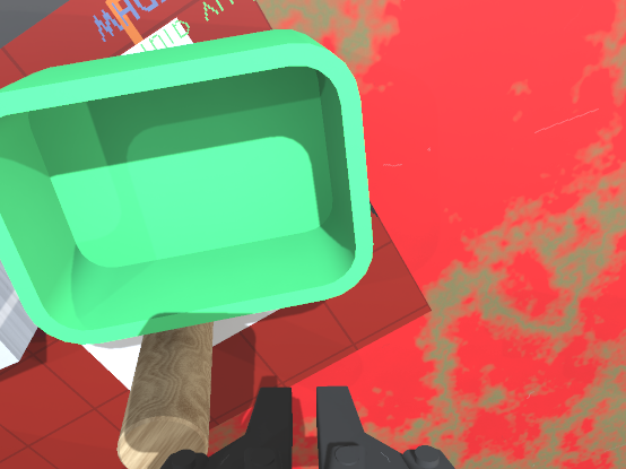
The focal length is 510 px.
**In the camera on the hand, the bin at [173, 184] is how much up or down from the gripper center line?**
up: 3.3 cm

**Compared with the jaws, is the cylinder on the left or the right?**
left

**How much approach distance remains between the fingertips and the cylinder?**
4.6 cm

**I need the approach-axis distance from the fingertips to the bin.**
11.3 cm

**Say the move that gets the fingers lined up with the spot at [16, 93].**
left: 8.7 cm; up: 7.3 cm

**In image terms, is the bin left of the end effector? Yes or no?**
yes

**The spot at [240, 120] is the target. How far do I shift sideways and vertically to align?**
left: 2.6 cm; up: 6.1 cm

